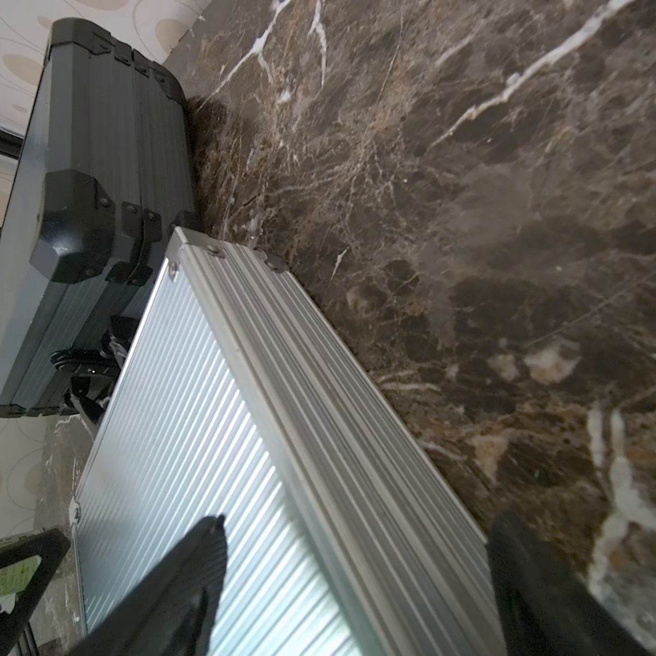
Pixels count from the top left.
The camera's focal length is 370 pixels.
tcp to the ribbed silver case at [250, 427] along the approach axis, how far Approx. 0.034 m.
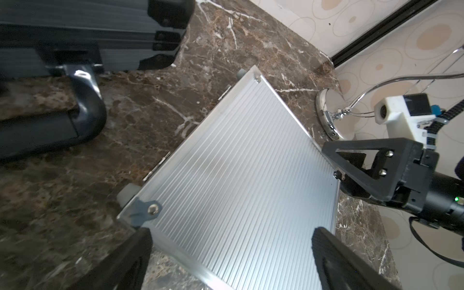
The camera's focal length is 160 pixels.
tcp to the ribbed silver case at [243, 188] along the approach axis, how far Approx. 0.079 m.
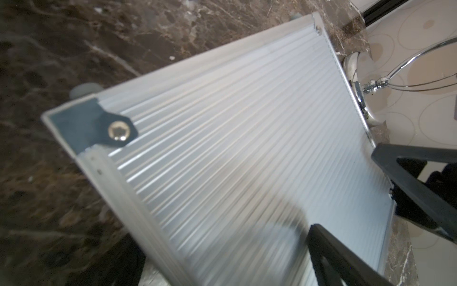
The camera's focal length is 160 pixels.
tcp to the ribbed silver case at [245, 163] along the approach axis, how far Approx. 0.009 m.
